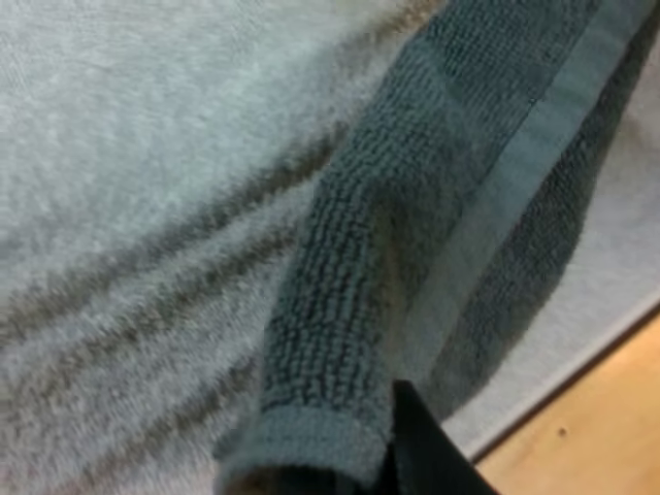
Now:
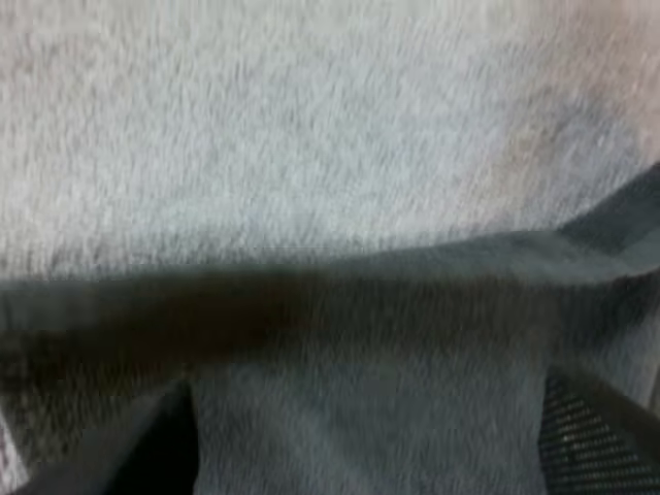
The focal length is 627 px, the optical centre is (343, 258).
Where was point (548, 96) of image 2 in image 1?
out of view
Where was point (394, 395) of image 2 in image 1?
out of view
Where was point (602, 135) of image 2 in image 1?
out of view
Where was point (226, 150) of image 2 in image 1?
out of view
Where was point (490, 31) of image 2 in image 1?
out of view
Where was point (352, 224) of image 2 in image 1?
out of view
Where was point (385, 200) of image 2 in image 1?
out of view
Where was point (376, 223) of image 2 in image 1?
out of view
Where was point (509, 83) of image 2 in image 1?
out of view
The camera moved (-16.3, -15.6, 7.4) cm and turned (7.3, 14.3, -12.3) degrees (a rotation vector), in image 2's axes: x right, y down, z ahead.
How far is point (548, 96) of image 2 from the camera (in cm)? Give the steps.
Same point in image 1: out of view, so can't triangulate
Estimated depth ≈ 25.1 cm
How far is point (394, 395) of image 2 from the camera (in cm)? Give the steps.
Same point in image 1: out of view, so can't triangulate
Estimated depth ≈ 17.9 cm
